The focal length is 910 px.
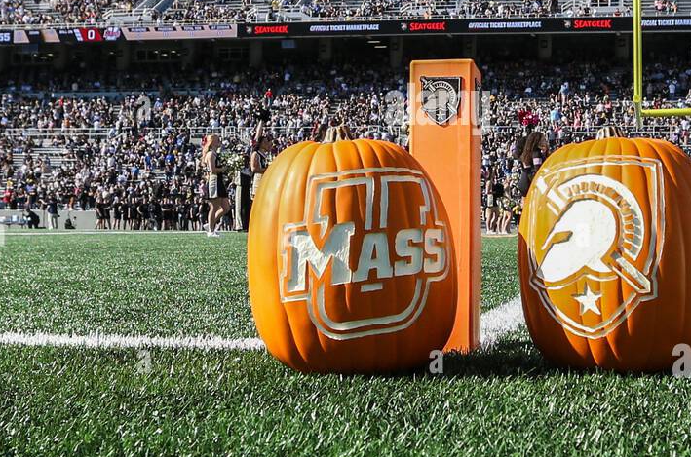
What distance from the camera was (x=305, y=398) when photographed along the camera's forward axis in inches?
81.9

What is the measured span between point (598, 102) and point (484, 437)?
28.0 metres

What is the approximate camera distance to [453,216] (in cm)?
260

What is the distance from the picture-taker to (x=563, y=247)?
91.9 inches

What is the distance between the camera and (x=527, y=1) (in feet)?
109

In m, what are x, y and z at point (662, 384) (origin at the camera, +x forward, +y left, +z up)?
(2.14, -0.76, -0.37)

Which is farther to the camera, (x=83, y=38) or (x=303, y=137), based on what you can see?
(x=83, y=38)

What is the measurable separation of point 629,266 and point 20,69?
37942 millimetres

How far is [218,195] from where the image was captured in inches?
541

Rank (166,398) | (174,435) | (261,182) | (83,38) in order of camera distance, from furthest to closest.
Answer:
(83,38) → (261,182) → (166,398) → (174,435)

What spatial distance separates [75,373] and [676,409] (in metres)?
1.48

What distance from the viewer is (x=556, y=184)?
94.7 inches

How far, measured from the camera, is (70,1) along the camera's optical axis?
127 ft

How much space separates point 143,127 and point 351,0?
965 centimetres

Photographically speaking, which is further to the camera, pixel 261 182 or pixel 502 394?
pixel 261 182

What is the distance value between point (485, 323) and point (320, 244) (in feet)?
4.17

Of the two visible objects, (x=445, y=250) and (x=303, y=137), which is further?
(x=303, y=137)

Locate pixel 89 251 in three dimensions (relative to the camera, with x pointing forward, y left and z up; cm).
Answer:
(886, 239, -21)

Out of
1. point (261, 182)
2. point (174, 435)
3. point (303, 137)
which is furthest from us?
point (303, 137)

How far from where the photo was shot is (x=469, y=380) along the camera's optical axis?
2.21 metres

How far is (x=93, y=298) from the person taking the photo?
4.46 m

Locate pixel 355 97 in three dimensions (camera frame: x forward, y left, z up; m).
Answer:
(31.24, -0.34, 4.52)

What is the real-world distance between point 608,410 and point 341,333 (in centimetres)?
71
